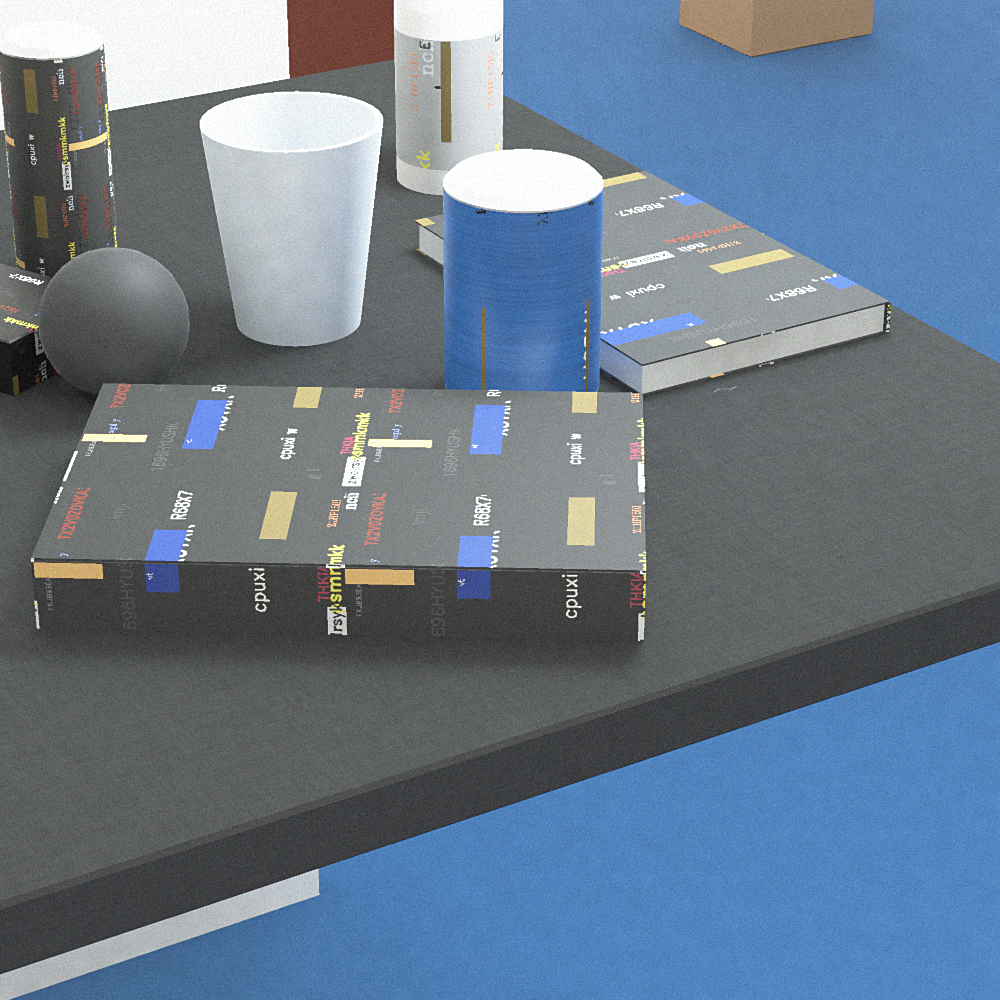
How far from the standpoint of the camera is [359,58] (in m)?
3.014

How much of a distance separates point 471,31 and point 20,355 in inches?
13.80

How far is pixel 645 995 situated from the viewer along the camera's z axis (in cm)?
217.4

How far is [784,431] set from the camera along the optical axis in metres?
1.234

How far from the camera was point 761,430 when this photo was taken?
4.052 ft

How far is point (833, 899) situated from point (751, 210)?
1.650 m

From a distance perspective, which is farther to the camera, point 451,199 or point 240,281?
point 240,281

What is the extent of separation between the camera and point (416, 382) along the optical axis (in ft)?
4.206

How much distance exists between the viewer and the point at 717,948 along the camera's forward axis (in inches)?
87.80

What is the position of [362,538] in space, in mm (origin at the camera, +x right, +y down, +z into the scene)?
(-56, 16, 1072)

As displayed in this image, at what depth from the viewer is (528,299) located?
3.976 feet

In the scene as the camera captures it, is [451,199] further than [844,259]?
No

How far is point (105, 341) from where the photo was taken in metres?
1.223

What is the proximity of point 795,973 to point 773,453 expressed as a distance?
107.6 centimetres

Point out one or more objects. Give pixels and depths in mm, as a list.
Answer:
- can (522,272): 1206 mm
- book (704,291): 1338 mm

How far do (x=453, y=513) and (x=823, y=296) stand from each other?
1.049ft

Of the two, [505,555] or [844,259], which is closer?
[505,555]

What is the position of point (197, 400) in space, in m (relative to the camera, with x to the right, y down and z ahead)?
(-0.135, -0.045, 1.189)
